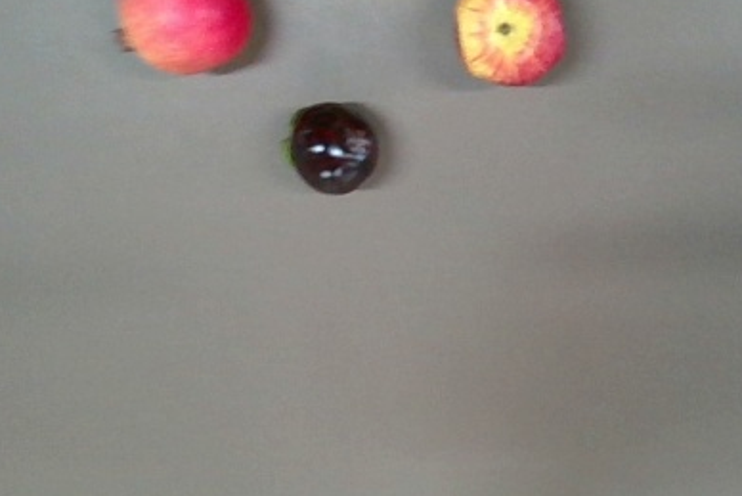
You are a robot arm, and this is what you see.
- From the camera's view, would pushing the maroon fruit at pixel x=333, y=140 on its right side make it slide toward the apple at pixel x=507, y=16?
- no
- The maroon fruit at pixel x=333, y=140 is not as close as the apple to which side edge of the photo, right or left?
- right
